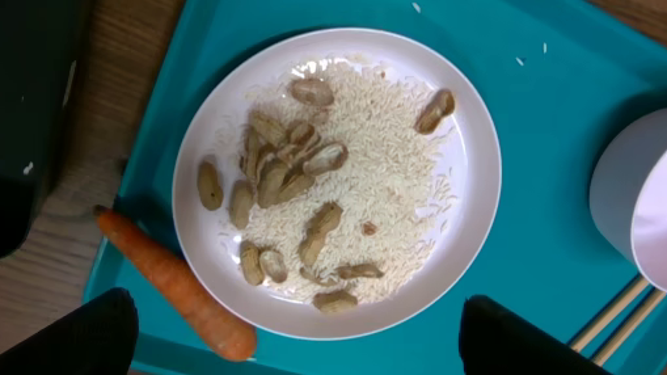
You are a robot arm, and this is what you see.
Operator: Are both of these false from the camera's view: 'the carrot is left of the gripper' and 'the gripper is right of the carrot'?
Robot: No.
Operator: Suppose the right side of the image were blacked out. Would the carrot be hidden?
Robot: No.
